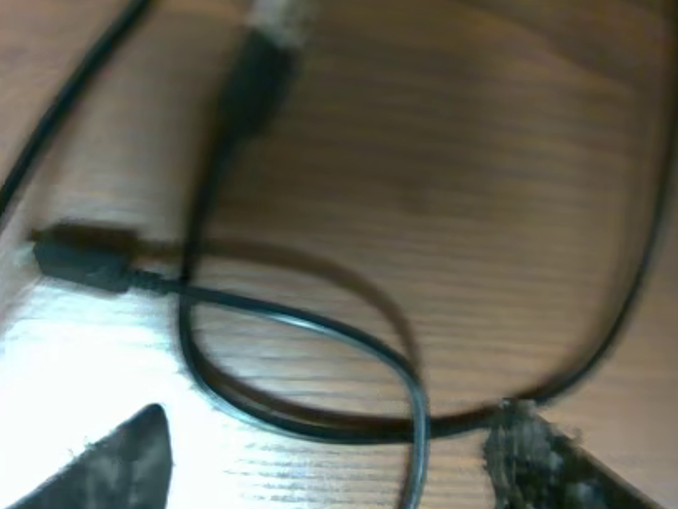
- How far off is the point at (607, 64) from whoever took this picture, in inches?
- 6 in
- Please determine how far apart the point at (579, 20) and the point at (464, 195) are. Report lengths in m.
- 0.06 m
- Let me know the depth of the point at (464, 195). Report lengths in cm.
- 15 cm
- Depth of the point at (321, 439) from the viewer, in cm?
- 15 cm
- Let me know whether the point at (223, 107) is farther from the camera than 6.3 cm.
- Yes
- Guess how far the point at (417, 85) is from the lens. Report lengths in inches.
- 6 in
